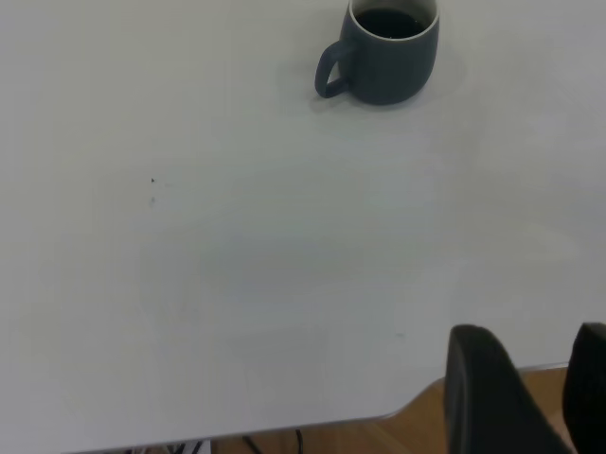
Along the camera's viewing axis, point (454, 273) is 492 mm out.
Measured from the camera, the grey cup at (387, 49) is 494 mm away.
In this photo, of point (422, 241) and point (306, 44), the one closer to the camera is point (422, 241).
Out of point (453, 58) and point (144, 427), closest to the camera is point (144, 427).
